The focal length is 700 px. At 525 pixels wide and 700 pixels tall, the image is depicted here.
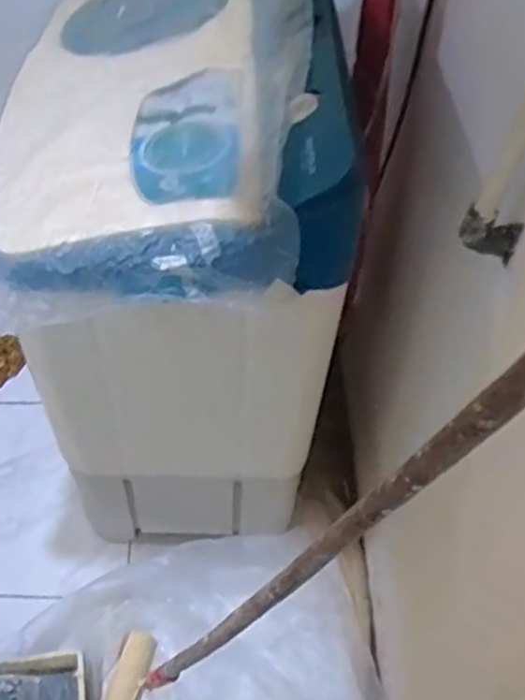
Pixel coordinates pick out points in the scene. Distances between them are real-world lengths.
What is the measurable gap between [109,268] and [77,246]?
5.3 centimetres

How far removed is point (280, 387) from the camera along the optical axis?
1.06m

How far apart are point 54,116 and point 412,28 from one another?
1.813 ft

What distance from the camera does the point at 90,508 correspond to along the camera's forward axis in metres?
1.41

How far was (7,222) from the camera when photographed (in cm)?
86.6

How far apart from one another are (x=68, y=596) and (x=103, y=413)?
48.7cm

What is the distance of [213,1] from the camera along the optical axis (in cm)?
117.9

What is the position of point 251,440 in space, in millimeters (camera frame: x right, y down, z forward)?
(-24, 152, 1164)

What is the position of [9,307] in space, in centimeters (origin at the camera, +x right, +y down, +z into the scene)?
(-30.6, -5.0, 81.7)

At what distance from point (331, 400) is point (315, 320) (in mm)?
612

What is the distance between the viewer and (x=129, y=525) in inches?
56.84

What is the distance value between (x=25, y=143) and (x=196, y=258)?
372 millimetres

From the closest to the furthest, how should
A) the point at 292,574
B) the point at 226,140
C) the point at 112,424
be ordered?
the point at 292,574 → the point at 226,140 → the point at 112,424

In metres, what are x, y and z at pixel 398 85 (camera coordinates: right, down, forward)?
(0.205, -0.416, 1.198)

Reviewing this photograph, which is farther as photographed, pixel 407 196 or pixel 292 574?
pixel 407 196

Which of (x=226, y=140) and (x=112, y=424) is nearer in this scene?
(x=226, y=140)

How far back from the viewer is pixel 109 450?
1.17 metres

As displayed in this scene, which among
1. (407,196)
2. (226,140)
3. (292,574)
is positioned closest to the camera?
(292,574)

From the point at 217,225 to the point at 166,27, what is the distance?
1.766 feet

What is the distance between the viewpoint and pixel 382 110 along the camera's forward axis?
1.14 m

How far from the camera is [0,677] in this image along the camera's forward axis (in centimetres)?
121.0

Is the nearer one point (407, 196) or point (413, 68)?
point (413, 68)

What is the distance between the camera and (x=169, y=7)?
1193 millimetres
